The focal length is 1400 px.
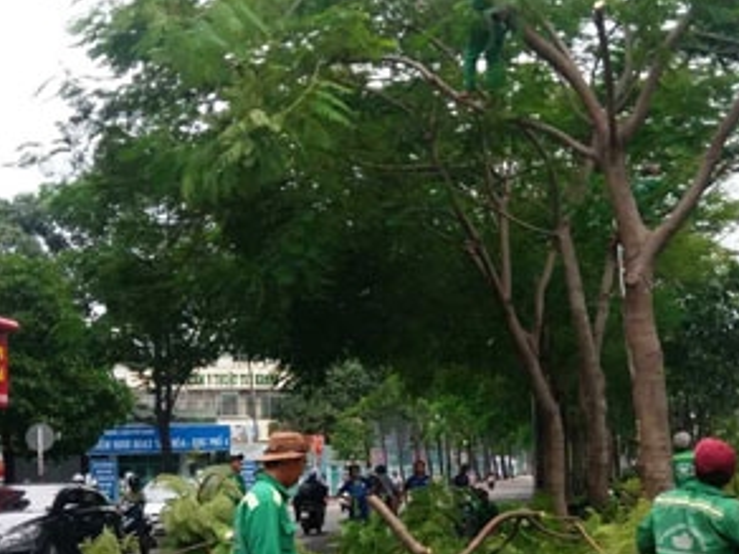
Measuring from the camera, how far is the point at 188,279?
1981 centimetres

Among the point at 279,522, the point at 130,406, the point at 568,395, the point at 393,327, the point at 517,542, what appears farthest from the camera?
the point at 130,406

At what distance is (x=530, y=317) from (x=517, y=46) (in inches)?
401

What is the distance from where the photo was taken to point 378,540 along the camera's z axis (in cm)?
1321

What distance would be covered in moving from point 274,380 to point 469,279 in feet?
25.3

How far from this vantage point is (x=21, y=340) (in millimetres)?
42150

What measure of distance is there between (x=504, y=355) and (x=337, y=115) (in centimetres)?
1566

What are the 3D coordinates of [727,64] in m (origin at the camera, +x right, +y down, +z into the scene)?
(3.88, -2.29, 15.41)

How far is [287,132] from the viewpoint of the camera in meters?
12.3

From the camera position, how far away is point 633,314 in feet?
42.5

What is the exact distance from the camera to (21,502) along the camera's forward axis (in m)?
19.8

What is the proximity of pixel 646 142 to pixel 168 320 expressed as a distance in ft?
29.6

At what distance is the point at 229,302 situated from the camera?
67.5 ft

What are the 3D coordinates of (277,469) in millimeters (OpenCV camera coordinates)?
(-465, 968, 7000)

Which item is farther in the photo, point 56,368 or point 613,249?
point 56,368

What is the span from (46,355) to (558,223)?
27.3 metres

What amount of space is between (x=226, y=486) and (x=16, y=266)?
3048cm

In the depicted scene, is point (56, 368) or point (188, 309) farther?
point (56, 368)

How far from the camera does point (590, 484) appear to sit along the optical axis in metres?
20.0

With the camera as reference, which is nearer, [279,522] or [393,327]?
[279,522]

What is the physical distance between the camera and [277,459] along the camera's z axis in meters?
6.99

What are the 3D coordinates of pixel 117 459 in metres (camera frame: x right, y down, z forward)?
(-11.67, 8.44, 64.51)

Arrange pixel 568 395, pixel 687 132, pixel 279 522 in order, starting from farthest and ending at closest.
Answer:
pixel 568 395
pixel 687 132
pixel 279 522
